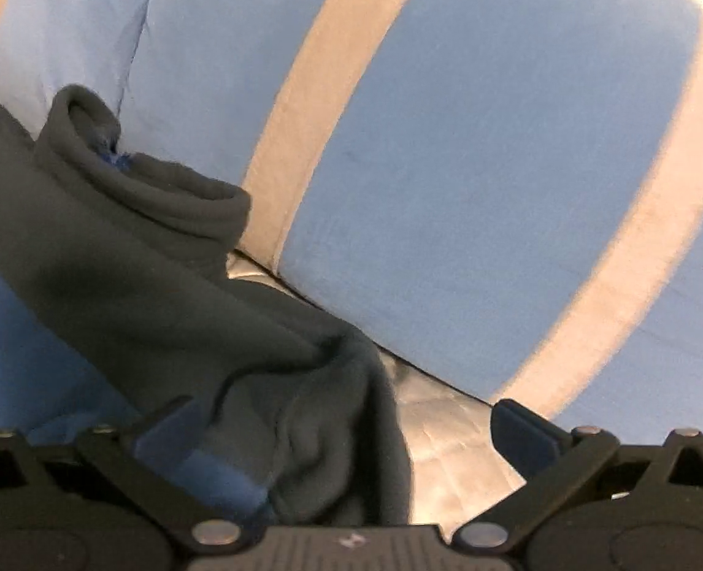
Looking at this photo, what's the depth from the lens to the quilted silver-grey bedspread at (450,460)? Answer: Estimated at 24.6 centimeters.
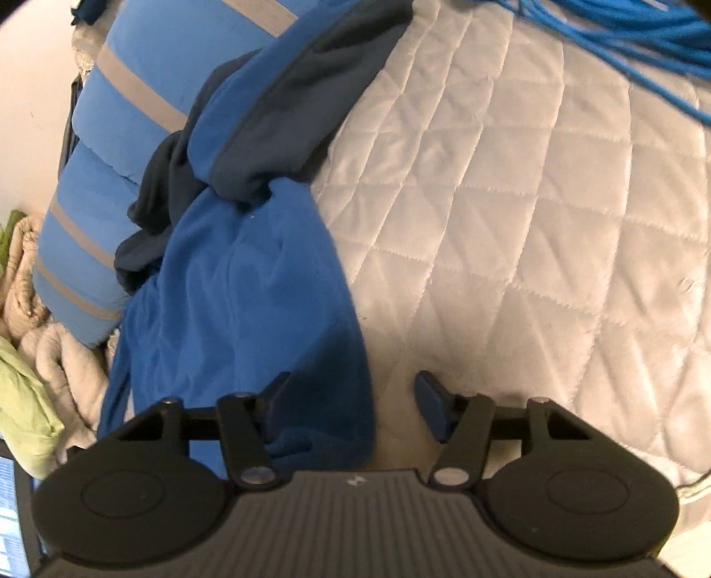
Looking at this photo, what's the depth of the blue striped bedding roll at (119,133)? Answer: Estimated at 39.3 centimeters.
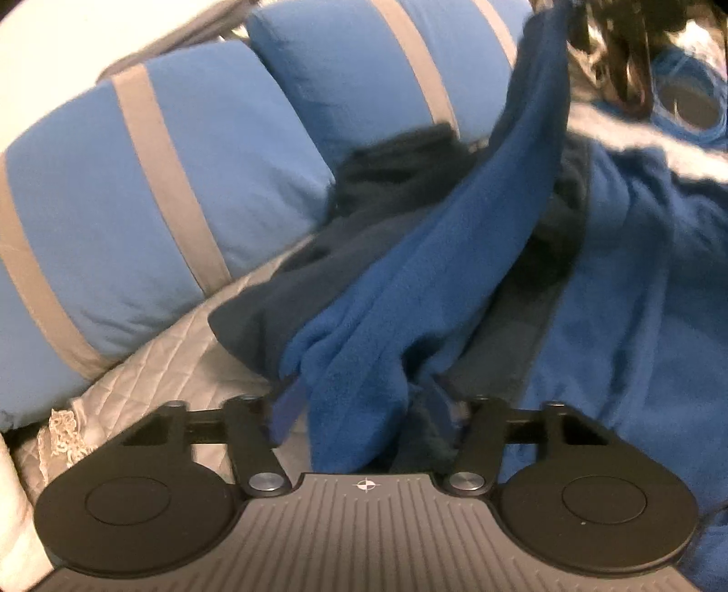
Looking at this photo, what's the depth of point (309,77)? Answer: Estimated at 35.5 centimeters.
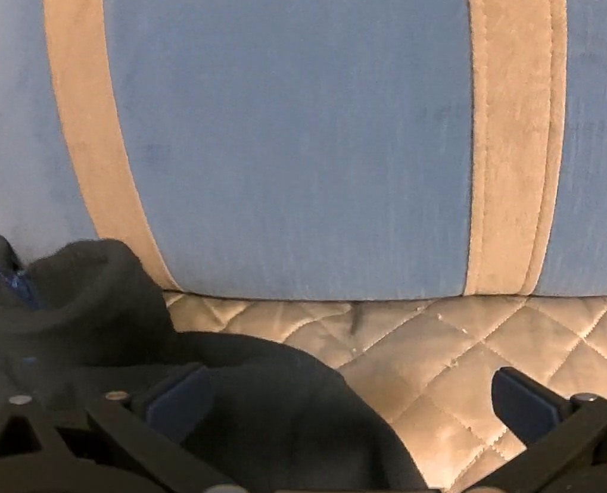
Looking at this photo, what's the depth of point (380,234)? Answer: Estimated at 18.1 centimeters.
